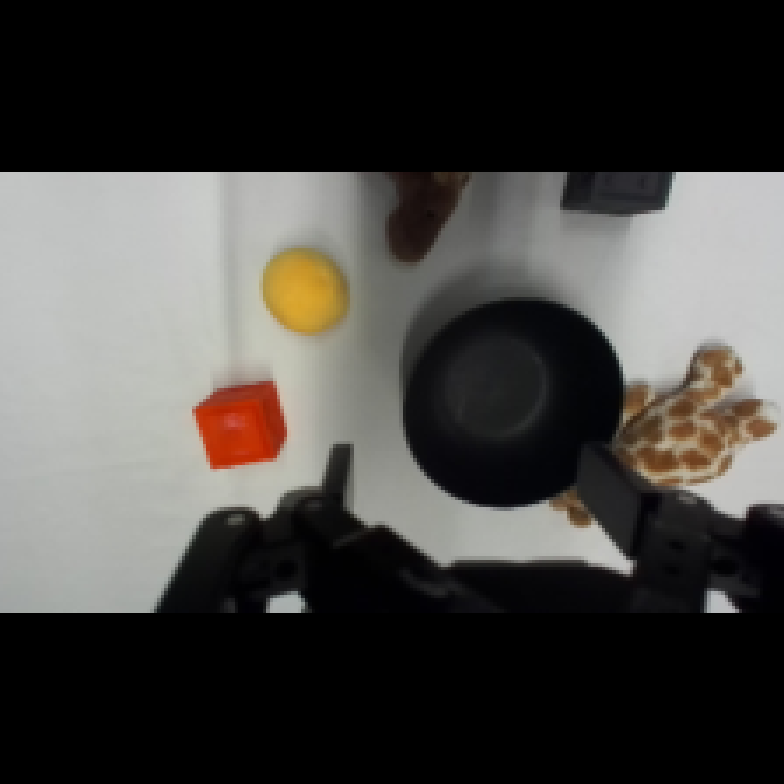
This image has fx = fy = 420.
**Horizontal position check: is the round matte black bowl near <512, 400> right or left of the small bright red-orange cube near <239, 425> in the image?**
right

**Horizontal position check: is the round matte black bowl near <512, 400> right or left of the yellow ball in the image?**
right

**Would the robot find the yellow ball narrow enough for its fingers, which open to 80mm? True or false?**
true

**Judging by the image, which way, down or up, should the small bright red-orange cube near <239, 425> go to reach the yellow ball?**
up

